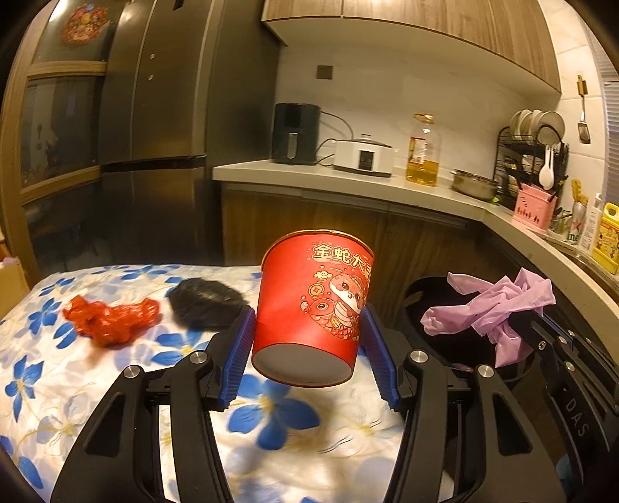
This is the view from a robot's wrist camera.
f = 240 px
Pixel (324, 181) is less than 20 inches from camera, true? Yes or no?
no
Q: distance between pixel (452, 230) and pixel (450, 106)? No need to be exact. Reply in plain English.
That's roughly 32 inches.
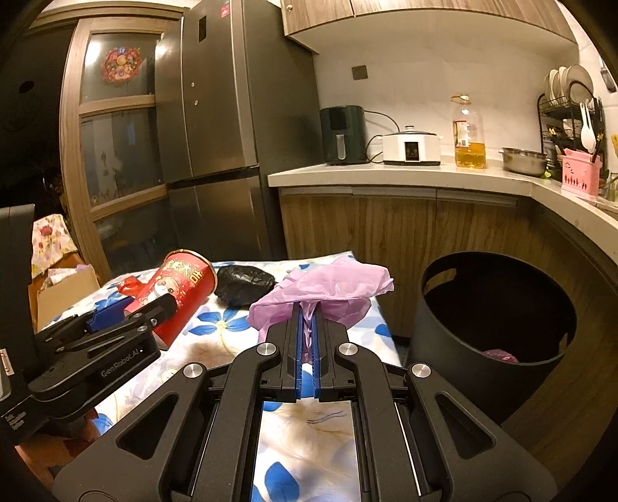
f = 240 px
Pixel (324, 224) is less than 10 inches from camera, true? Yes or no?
no
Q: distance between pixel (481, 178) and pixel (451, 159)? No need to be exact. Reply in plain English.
That's roughly 22 inches.
